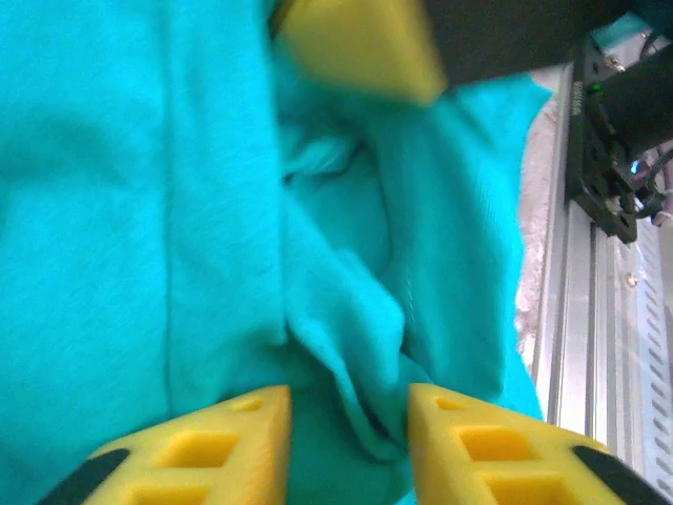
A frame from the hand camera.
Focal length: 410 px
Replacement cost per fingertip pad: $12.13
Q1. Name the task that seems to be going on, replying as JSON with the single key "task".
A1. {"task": "handling or folding a piece of cloth"}

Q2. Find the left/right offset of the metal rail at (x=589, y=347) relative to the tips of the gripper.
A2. Maybe 13.0cm to the right.

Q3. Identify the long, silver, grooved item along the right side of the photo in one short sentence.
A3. It is a metal rail or extrusion with lengthwise grooves.

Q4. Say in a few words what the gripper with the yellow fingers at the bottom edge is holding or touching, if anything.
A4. Apparently touching the teal fabric

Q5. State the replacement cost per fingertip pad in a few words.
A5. $12.13 per pad

